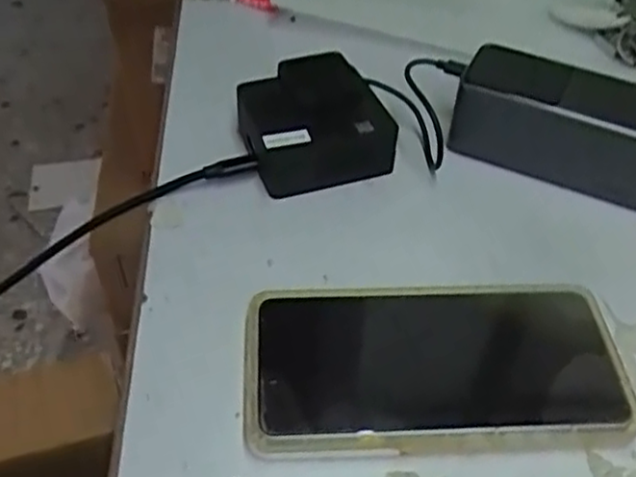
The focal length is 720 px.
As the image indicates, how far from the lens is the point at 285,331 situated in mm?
334

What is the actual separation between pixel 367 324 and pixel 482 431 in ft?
0.248

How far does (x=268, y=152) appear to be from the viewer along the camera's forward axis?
403 mm

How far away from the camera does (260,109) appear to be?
0.442m

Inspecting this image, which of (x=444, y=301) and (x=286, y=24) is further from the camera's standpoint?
(x=286, y=24)

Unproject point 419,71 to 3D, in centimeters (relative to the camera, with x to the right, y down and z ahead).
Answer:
(6.3, -10.4, 44.9)

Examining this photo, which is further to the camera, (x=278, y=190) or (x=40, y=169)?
(x=40, y=169)

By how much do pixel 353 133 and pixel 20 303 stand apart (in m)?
1.068

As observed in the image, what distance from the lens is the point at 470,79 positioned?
0.427m

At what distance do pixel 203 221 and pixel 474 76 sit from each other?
18.2 centimetres

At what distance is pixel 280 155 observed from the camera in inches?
15.92

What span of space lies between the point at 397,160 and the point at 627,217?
0.448ft

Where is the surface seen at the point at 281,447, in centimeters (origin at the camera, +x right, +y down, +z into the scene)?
(-1.5, 8.5, 29.3)

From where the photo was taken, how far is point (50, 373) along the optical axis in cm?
108.3

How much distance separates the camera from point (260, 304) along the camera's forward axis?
34.2cm

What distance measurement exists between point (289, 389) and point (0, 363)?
1.054 m

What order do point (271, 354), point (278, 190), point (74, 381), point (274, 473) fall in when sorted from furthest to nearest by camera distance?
point (74, 381)
point (278, 190)
point (271, 354)
point (274, 473)

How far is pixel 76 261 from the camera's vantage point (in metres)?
1.261

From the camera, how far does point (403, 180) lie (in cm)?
43.0

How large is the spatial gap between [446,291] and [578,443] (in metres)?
0.091

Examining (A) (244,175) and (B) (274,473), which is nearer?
(B) (274,473)

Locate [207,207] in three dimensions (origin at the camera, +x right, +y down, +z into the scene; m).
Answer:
(-0.062, -0.017, 0.405)

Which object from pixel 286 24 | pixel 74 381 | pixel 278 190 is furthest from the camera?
pixel 74 381
